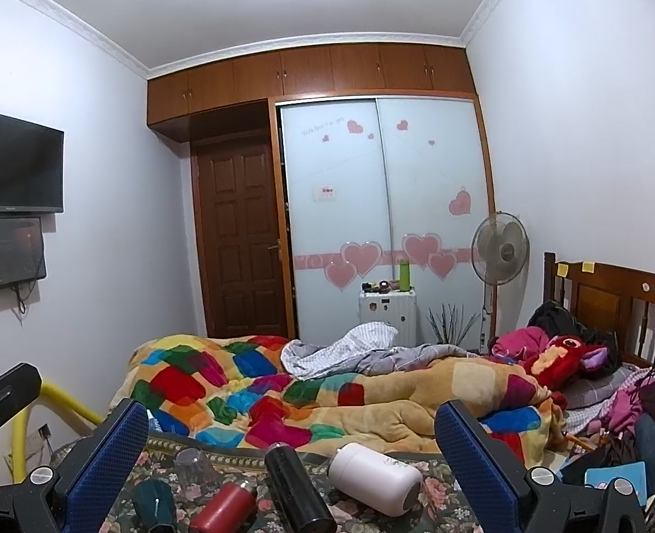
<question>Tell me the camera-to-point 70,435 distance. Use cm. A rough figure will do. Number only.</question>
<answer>117</answer>
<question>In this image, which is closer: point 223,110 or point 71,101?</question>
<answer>point 71,101</answer>
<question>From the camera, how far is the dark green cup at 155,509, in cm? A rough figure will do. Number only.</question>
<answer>35</answer>
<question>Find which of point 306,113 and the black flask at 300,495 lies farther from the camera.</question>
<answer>point 306,113</answer>
